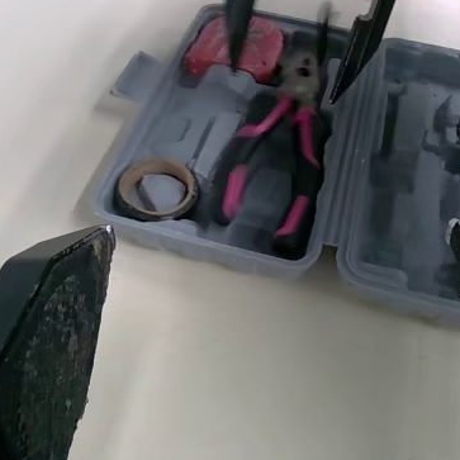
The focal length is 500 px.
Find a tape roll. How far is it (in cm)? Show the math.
Location: (169, 167)
Edge pixels: (115, 189), (198, 189)
Apparent size = 198 − 115 = 83 px
Actual size ≈ 4.3 cm
Depth = focal length × actual size / apparent size = 500 × 4.3 / 83 = 25.9 cm
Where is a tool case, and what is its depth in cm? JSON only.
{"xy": [394, 183], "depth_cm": 27.2}
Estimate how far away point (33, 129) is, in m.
0.30
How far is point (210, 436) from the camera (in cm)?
20.4
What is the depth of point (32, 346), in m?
0.06
